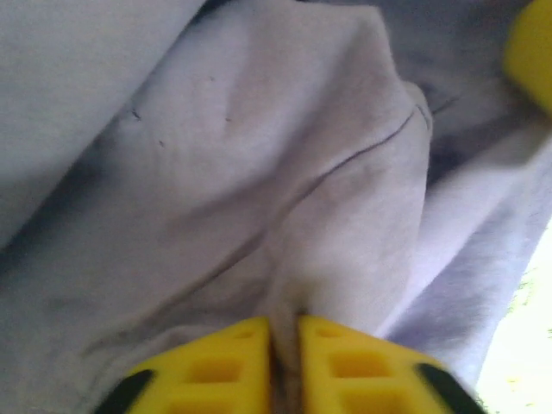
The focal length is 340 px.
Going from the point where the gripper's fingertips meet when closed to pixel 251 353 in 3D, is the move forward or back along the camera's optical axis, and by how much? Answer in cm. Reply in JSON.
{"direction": "back", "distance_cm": 2.3}

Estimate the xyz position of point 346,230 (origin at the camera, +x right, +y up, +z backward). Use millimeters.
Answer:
(19, -7, -95)

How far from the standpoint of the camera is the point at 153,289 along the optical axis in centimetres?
10.1

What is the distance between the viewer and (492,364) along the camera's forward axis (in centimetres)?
16.8

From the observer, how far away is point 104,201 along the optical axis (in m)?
0.104

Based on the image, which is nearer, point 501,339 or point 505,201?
point 505,201

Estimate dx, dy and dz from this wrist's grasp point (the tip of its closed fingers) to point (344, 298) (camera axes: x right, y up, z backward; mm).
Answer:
(17, 8, -3)

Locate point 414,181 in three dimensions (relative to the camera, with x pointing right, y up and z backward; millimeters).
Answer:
(42, 8, -103)

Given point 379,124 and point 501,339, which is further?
point 501,339

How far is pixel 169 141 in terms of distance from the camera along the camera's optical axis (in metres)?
0.102

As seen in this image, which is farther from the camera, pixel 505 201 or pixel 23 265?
pixel 505 201

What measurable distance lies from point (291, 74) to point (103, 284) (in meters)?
0.085

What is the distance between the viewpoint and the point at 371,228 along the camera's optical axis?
97 millimetres

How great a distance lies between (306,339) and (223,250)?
40 mm

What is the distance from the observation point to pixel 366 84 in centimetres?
9.8

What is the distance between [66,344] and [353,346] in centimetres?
8.2

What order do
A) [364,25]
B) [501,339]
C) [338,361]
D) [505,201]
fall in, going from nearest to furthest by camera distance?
[338,361]
[364,25]
[505,201]
[501,339]

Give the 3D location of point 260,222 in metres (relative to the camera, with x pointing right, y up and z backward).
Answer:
(-0.006, -0.005, -0.104)

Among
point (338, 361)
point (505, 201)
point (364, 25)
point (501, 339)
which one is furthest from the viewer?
point (501, 339)

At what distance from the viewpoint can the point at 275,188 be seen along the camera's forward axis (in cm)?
10.4

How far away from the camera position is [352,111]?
98 millimetres

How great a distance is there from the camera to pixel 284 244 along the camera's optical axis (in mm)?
98

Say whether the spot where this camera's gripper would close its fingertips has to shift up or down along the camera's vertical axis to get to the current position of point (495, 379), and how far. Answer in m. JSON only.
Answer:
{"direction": "down", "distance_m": 0.052}

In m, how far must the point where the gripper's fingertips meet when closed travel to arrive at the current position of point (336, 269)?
0.022

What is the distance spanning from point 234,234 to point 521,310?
165 mm

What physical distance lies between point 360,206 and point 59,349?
0.314 ft

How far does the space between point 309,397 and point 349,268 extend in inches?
1.66
